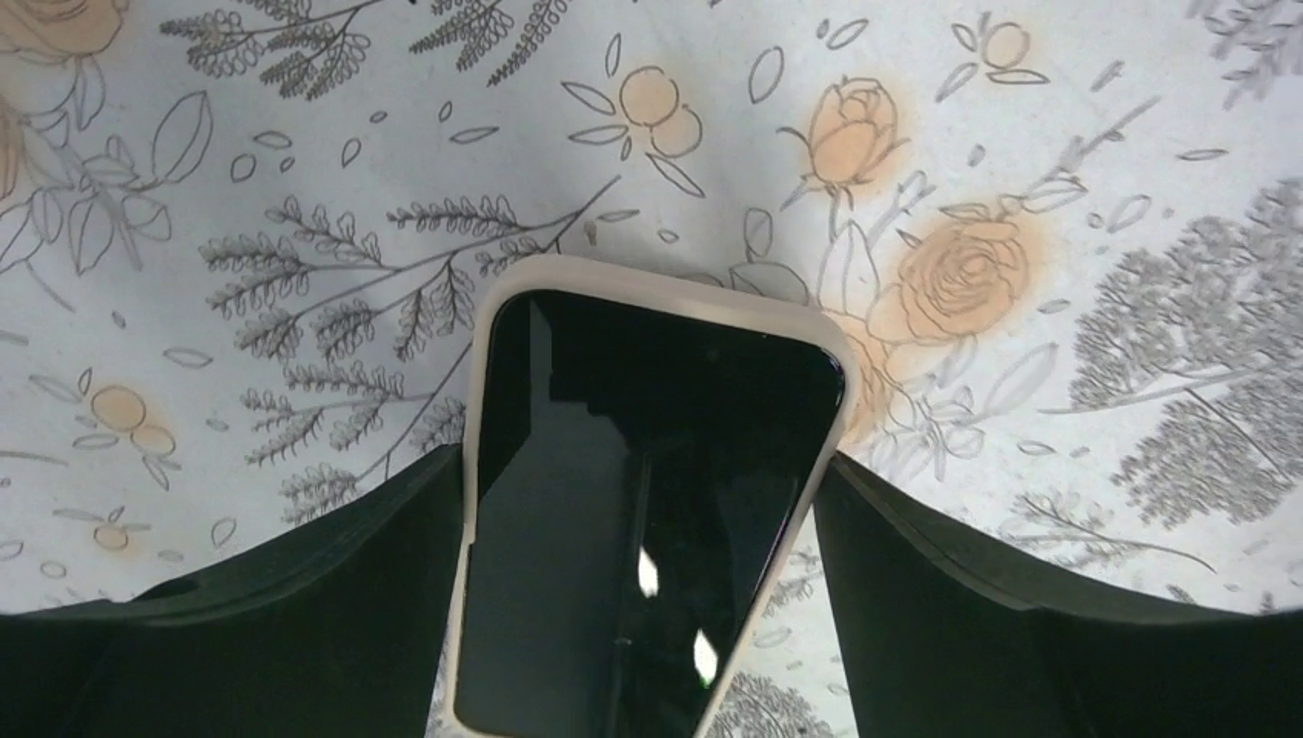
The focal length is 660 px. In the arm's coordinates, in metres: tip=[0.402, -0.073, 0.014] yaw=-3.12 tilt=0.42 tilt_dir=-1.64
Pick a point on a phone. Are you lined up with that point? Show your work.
Phone: at (663, 392)
Going straight down, the gripper lands at: (645, 459)
Error right in the picture ~ 0.003 m
Error up in the picture ~ 0.022 m
Picture right, in the arm's axes = (cos(yaw), sin(yaw)) = (cos(-3.12), sin(-3.12)) = (-1.000, -0.022)
Picture up, in the arm's axes = (-sin(yaw), cos(yaw)) = (0.022, -1.000)
Move = error right * picture right + error up * picture up = 0.003 * (-1.000, -0.022) + 0.022 * (0.022, -1.000) = (-0.003, -0.022) m
Target = tip + move = (0.402, -0.073) + (-0.003, -0.022) = (0.399, -0.095) m
Length of the move = sqrt((-0.003)**2 + (-0.022)**2) = 0.022 m
Lined up (within 0.02 m)? 0.022 >= 0.02, so no
